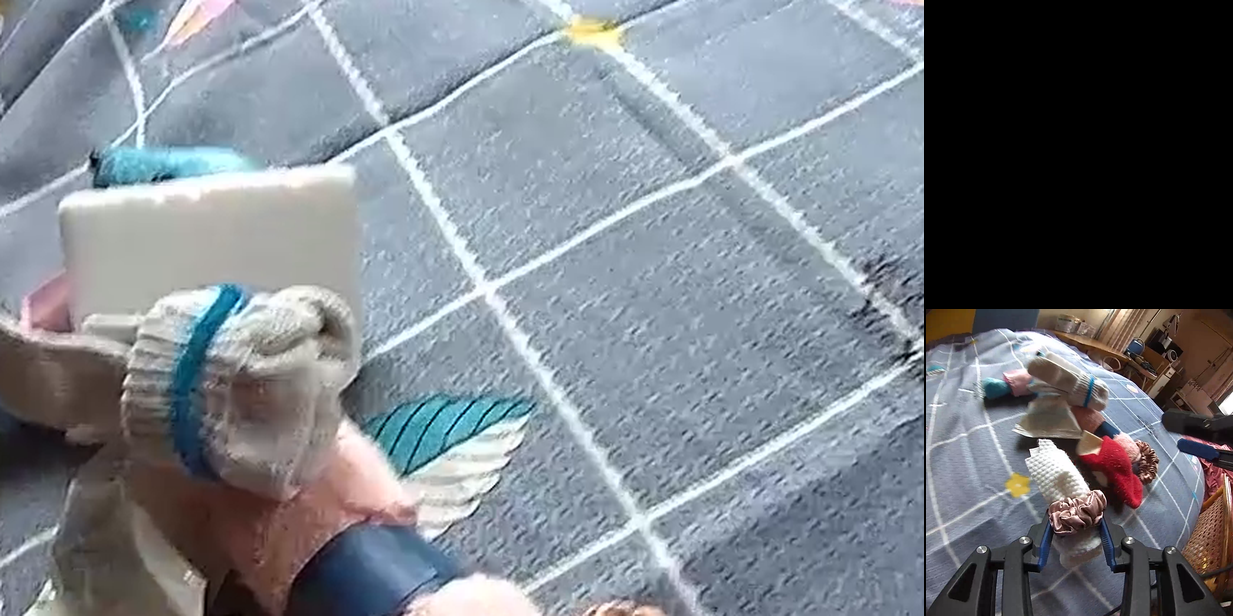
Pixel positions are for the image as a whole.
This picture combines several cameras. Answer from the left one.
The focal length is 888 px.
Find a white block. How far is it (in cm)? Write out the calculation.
Pixel: (209, 241)
Edge pixels: (64, 247), (361, 242)
Span in pixels = sqrt((361 - 64)**2 + (247 - 242)**2) = 297 px
Real span ~ 9.5 cm
Distance from the camera = focal length * real span / span in pixels = 888 * 9.5 / 297 = 28.4 cm
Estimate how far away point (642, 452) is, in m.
0.250
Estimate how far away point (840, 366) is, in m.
0.243
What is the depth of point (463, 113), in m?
0.354
